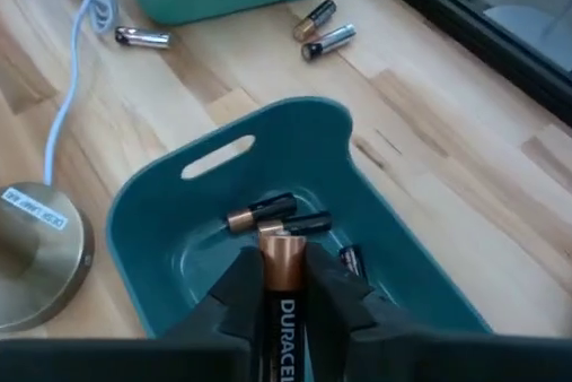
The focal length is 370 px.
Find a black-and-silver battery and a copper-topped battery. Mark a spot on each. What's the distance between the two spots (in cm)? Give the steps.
Black-and-silver battery: at (331, 41), depth ≈ 31.3 cm
Copper-topped battery: at (281, 246), depth ≈ 9.5 cm
Difference in the image plane ≈ 16.4 cm
Depth difference = 31.3 - 9.5 = 21.8 cm
Total distance = √(difference in the image plane² + depth difference²) = √(16.4² + 21.8²) = 27.3 cm
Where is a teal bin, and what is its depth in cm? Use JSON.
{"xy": [170, 241], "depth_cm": 23.5}
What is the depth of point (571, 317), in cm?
22.5
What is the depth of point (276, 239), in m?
0.096
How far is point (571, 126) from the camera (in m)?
0.283
